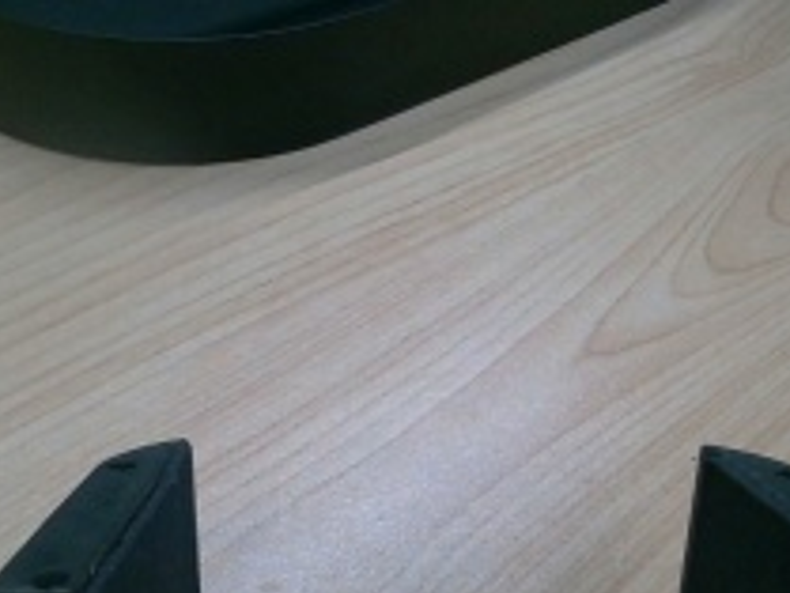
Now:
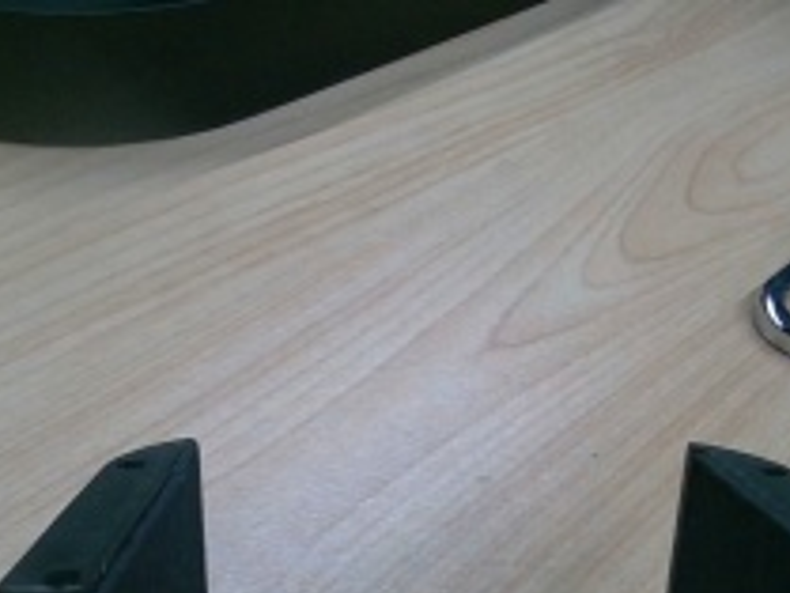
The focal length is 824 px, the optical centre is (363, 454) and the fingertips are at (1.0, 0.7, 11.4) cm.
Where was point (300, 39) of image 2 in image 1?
[391, 61]
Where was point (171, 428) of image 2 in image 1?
[290, 429]
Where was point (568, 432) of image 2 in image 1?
[667, 436]
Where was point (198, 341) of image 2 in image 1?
[307, 348]
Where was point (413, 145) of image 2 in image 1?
[500, 161]
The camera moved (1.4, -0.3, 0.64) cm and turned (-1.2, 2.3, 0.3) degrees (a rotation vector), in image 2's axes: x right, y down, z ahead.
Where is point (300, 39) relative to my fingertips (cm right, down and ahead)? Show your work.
Match in image 1: (391, 61)
Lens distortion: small
Corrected for the turn = (391, 61) rotated by (1.2, -2.3, -0.3) degrees = (356, 40)
Disparity in x = 356 - 300 = 56 px
Pixels from centre = 356 - 363 = -7 px
Depth = (focal length · move right - pixels from centre · move ahead) / disparity = (824 · 1.4 - (-7) · 0.64) / 56 = (1153.6 - (-4.48)) / 56 = 1158.08 / 56 = 20.7 cm
Right of the camera = (x - centre x) · depth / focal length = (300 - 363) · 20.7 / 824 = -1.6 cm
Down from the camera = (y - centre y) · depth / focal length = (39 - 454) · 20.7 / 824 = -10.4 cm
From the fingertips = (right, down, depth) - fingertips = (-1.6, -10.4, 20.7) - (1.0, 0.7, 11.4) = (-2.6, -11.1, 9.3) cm
Between the fingers? no
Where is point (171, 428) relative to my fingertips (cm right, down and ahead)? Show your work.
Match in image 1: (290, 429)
Lens distortion: small
Corrected for the turn = (290, 429) rotated by (1.2, -2.3, -0.3) degrees = (256, 412)
Disparity in x = 256 - 171 = 85 px
Pixels from centre = 256 - 363 = -107 px
Depth = (focal length · move right - pixels from centre · move ahead) / disparity = (824 · 1.4 - (-107) · 0.64) / 85 = (1153.6 - (-68.48)) / 85 = 1222.08 / 85 = 14.4 cm
Right of the camera = (x - centre x) · depth / focal length = (171 - 363) · 14.4 / 824 = -3.4 cm
Down from the camera = (y - centre y) · depth / focal length = (428 - 454) · 14.4 / 824 = -0.5 cm
From the fingertips = (right, down, depth) - fingertips = (-3.4, -0.5, 14.4) - (1.0, 0.7, 11.4) = (-4.4, -1.2, 3.0) cm
Between the fingers? no
